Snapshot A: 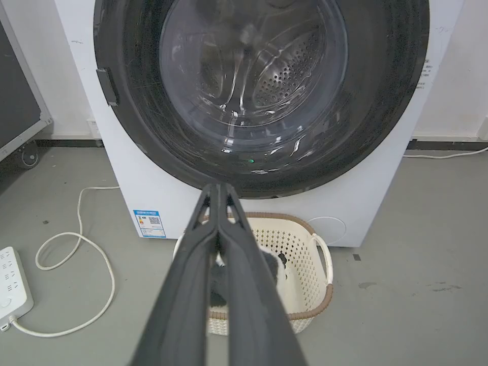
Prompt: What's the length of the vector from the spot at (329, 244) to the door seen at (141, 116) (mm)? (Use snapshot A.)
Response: 553

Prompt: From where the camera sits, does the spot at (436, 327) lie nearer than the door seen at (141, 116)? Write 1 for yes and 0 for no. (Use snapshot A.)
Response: 0

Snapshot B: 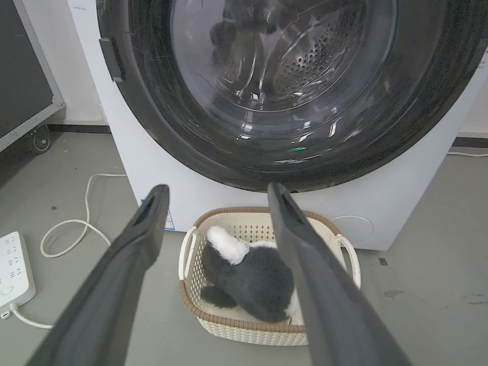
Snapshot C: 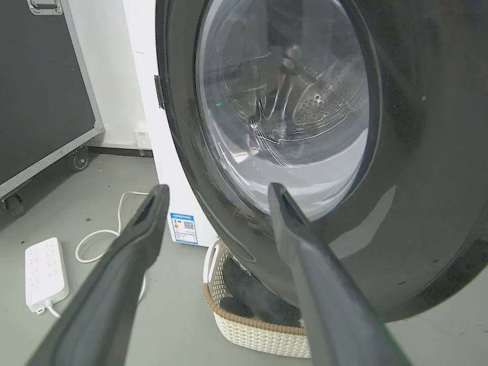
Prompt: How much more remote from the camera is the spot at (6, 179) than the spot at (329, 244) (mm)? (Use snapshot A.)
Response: 303

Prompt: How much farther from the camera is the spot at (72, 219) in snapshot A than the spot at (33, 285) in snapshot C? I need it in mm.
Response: 194

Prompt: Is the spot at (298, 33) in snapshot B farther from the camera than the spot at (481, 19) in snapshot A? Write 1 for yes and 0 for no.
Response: 0

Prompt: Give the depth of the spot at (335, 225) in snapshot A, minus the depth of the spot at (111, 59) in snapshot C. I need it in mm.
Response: -399

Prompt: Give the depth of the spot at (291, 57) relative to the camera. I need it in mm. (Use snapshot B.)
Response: 395

